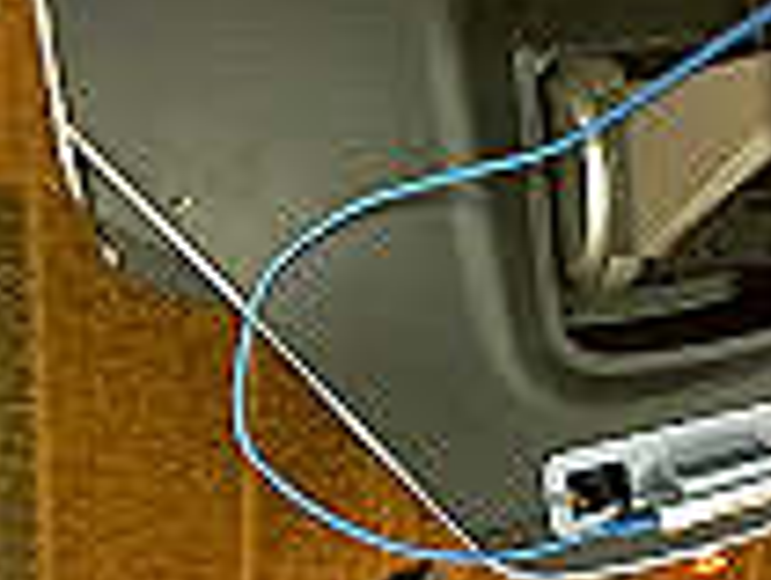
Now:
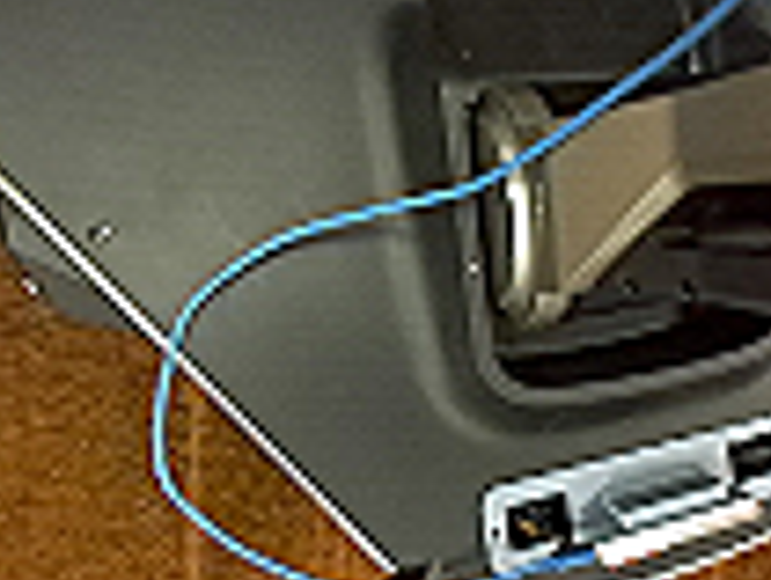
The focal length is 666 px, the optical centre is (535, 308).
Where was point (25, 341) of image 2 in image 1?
[90, 312]
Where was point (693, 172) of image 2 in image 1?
out of view
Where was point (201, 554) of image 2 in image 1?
[261, 516]
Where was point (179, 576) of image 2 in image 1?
[235, 540]
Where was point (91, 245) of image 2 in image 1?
[175, 215]
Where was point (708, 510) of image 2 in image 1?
[760, 480]
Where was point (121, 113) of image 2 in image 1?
[202, 84]
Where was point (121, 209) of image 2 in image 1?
[201, 179]
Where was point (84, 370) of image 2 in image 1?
[144, 341]
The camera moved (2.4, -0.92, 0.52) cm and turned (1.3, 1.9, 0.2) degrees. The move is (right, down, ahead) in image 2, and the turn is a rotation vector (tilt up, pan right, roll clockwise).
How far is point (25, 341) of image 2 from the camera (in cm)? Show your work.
Match in image 1: (90, 312)
Lens distortion: small
With the camera's turn undone = (90, 312) rotated by (-1.3, -1.9, -0.2) degrees = (57, 329)
Disparity in x = 57 - 25 = 32 px
Pixels from centre = 57 - 535 = -478 px
Depth = (focal length × move right - pixels from centre × move ahead) / disparity = (666 × 2.4 - (-478) × 0.52) / 32 = (1598.4 - (-248.56)) / 32 = 1846.96 / 32 = 57.7 cm
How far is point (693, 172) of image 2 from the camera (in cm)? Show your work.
Match in image 1: out of view, so can't triangulate
Estimated depth ≈ 21.9 cm
